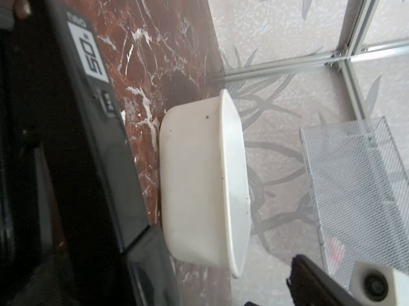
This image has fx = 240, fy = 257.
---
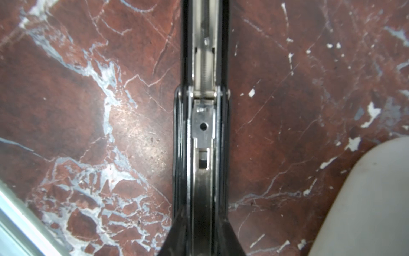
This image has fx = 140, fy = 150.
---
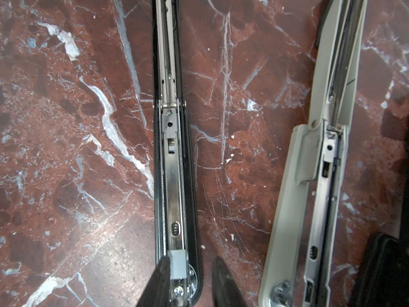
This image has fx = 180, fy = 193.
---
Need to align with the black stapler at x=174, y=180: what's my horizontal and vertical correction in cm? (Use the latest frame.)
0.9cm to the left and 1.5cm up.
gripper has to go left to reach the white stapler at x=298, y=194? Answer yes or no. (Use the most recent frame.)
No.
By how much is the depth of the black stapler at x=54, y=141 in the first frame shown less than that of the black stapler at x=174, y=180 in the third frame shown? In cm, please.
5.6cm.
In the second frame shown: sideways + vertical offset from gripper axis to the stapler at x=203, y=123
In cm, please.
0.4cm to the right and 5.6cm up.
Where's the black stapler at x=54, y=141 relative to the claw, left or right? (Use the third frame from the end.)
Left.
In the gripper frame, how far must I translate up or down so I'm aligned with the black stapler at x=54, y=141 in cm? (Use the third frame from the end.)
5.0cm up.
